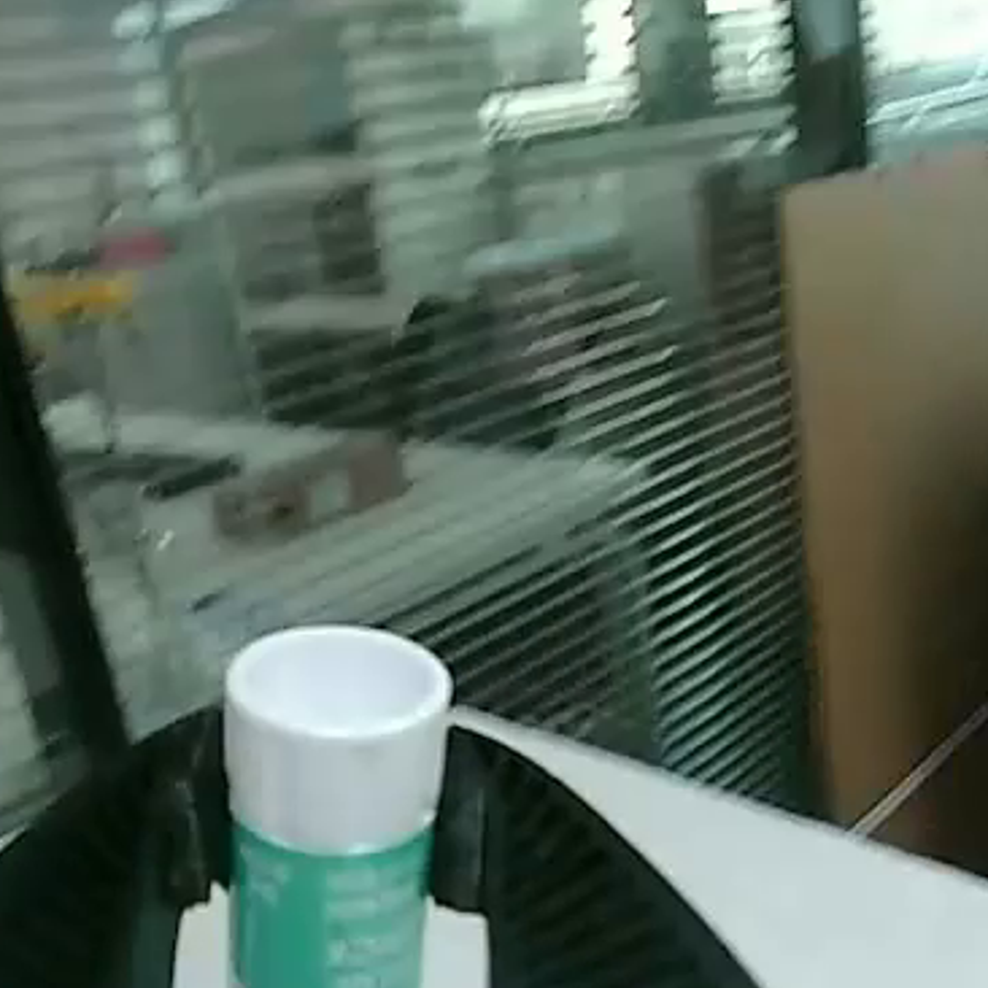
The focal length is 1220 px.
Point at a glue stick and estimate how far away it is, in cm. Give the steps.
Location: (333, 727)
Opposite edges: (233, 923), (422, 923)
Size in pixels = 422 - 233 = 189 px
Physical size ≈ 2.0 cm
Depth = focal length · physical size / size in pixels = 1220 · 2.0 / 189 = 12.9 cm
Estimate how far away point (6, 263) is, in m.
0.713
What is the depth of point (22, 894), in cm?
10.1
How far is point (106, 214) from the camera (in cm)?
74.4
